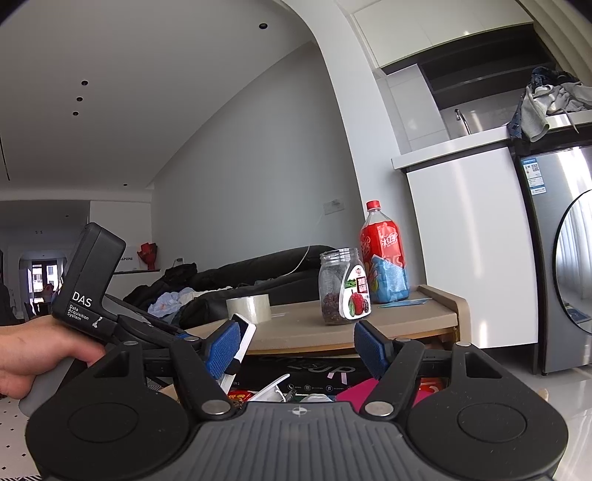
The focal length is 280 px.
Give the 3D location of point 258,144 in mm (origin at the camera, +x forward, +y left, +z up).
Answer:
(2415, 364, 1123)

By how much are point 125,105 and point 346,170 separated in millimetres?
2381

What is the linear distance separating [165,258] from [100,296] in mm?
4231

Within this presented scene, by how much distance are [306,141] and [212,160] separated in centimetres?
135.6

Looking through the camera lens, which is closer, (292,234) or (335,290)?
(335,290)

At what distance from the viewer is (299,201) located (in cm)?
216.2

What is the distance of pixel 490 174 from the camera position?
2.654 feet

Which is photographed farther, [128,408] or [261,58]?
[261,58]

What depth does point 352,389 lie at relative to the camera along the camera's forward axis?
303mm

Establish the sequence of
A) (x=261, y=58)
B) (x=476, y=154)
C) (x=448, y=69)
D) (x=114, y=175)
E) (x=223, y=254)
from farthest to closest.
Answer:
(x=114, y=175) > (x=223, y=254) > (x=261, y=58) > (x=448, y=69) > (x=476, y=154)

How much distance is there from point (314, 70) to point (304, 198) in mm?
1143

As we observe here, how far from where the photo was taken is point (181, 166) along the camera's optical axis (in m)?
3.439

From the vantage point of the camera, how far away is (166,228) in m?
3.863

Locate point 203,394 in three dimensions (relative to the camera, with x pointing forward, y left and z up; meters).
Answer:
(0.061, 0.023, -0.033)

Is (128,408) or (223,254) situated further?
(223,254)

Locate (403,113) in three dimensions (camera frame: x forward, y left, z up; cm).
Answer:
(136.1, -62.7, 88.6)

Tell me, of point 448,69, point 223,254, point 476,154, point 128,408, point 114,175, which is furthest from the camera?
point 114,175

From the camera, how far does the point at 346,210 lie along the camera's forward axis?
1.902 meters

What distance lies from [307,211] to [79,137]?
2.937 metres

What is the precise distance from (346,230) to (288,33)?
5.838ft

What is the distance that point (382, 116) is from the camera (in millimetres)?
1197

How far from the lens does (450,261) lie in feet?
3.141

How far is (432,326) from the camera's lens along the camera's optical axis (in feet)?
1.003
